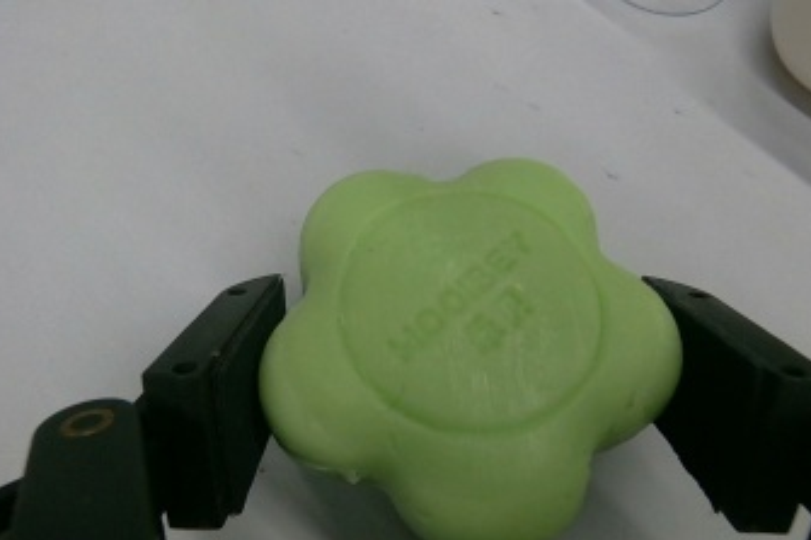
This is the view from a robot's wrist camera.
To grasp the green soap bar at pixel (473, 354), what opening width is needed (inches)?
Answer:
2.1
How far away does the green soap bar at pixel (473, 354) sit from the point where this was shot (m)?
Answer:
0.066
